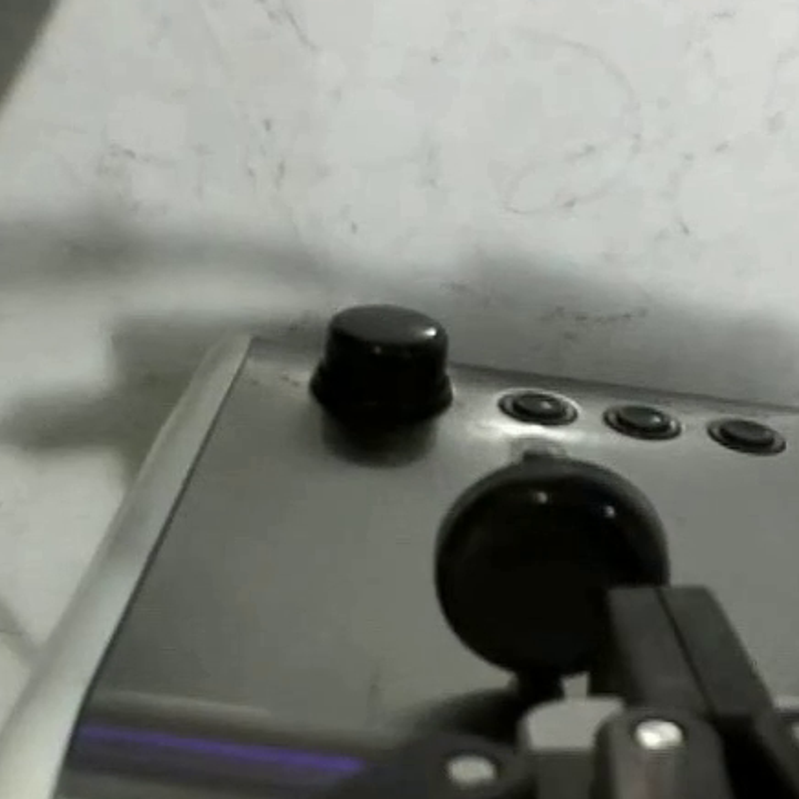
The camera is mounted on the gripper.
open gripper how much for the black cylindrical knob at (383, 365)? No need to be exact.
1 inch
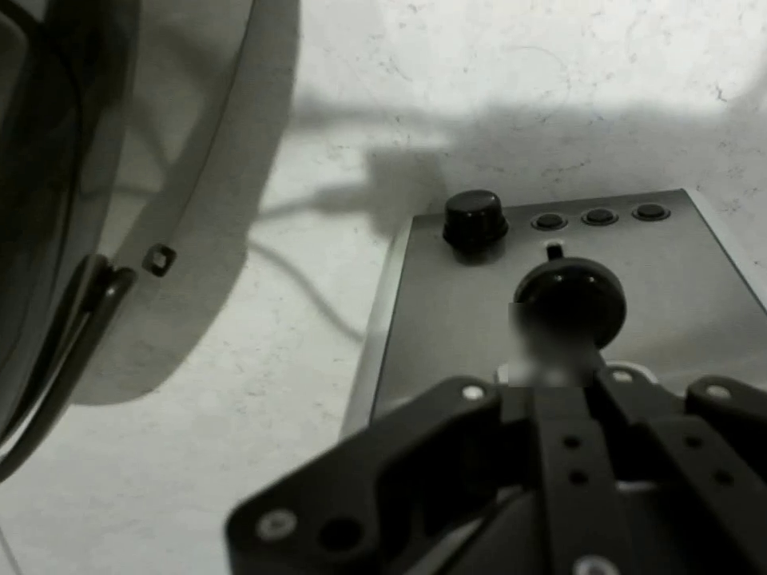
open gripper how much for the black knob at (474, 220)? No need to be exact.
1 inch
